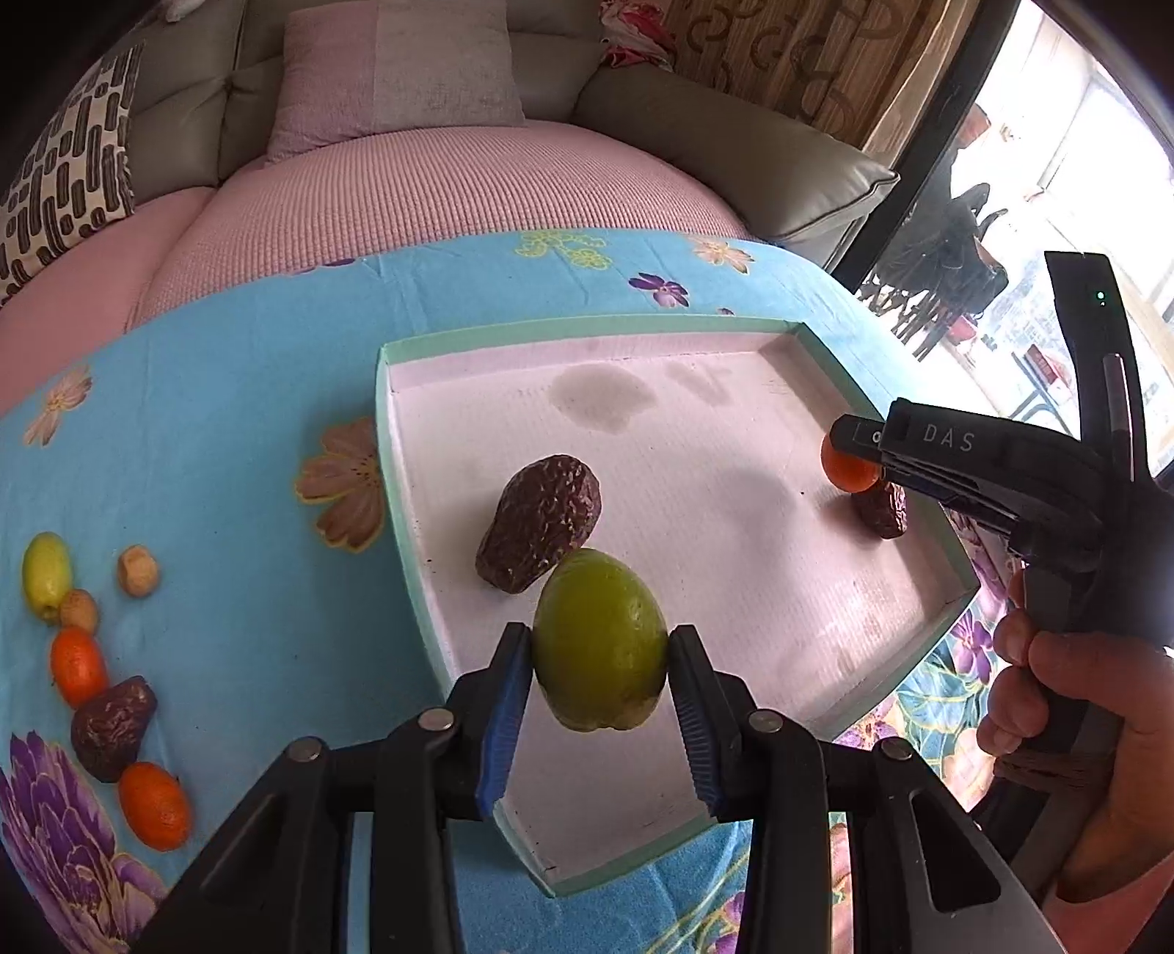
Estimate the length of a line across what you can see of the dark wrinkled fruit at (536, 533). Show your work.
Actual size ≈ 5.6 cm
Edges: (507, 592), (574, 457)
Size in pixels = √((574 - 507)² + (592 - 457)²) = 151 px
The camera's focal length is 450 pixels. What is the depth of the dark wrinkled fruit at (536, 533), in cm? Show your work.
Depth = focal length × actual size / size in pixels = 450 × 5.6 / 151 = 16.7 cm
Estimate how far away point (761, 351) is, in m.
0.304
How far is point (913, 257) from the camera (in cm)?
91.0
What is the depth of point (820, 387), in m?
0.295
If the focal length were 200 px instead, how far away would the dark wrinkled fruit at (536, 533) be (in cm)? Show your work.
Depth = focal length × actual size / size in pixels = 200 × 5.6 / 151 = 7.4 cm
